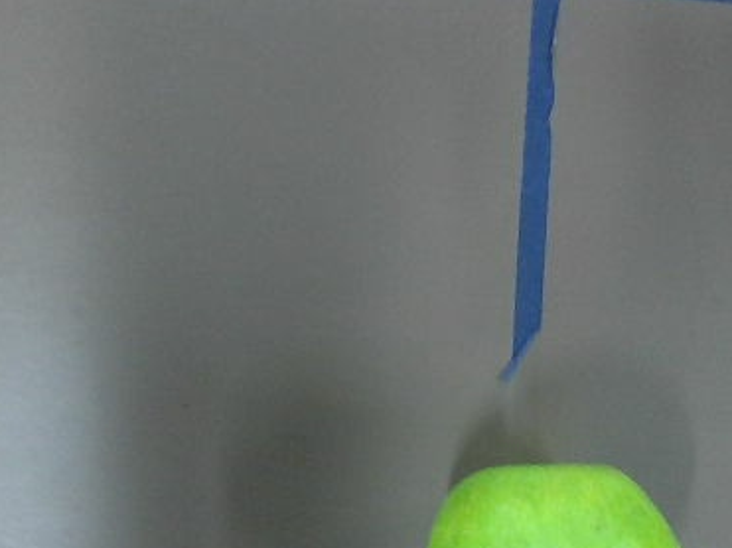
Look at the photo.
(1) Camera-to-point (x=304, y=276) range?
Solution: 30.4cm
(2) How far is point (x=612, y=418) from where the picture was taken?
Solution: 31.3cm
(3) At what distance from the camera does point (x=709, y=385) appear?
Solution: 31.5cm
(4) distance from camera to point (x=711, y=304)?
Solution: 31.3cm
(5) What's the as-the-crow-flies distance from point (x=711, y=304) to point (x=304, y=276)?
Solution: 14.2cm
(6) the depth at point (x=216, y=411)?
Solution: 30.4cm
